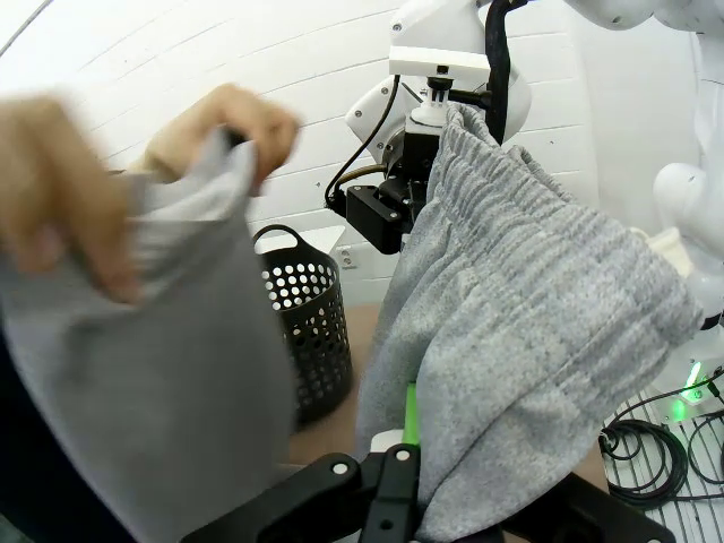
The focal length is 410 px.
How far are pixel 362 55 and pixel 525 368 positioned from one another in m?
1.660

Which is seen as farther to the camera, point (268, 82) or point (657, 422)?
point (268, 82)

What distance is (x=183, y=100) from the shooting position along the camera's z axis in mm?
1670

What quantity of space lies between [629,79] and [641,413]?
1.352m

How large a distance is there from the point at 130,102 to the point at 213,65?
1.735 ft

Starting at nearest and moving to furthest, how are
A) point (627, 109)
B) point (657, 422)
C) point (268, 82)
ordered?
point (657, 422) < point (627, 109) < point (268, 82)

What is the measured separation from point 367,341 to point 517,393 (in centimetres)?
68.8

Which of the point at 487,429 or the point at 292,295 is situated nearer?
the point at 487,429

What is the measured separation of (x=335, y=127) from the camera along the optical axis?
1.600 metres

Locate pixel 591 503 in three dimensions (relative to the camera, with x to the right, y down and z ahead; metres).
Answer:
(0.051, 0.051, 0.071)

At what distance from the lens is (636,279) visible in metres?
0.067

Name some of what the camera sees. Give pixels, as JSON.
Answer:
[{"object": "bunched waistband", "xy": [520, 341]}]

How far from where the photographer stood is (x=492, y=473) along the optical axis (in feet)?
0.238

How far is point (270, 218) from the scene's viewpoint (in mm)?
1830

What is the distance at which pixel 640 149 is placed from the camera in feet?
4.459

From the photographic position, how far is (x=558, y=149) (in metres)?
1.469

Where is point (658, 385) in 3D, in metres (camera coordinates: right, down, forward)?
(0.544, 0.198, 0.590)

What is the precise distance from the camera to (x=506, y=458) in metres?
0.071
